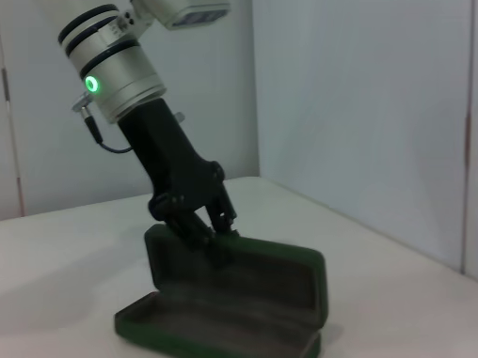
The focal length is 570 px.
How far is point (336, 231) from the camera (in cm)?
67.4
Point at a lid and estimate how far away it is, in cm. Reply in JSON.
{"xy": [274, 280], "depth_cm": 45.4}
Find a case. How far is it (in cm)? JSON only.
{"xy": [259, 306], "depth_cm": 46.8}
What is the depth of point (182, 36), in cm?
85.2
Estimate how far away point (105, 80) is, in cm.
44.7
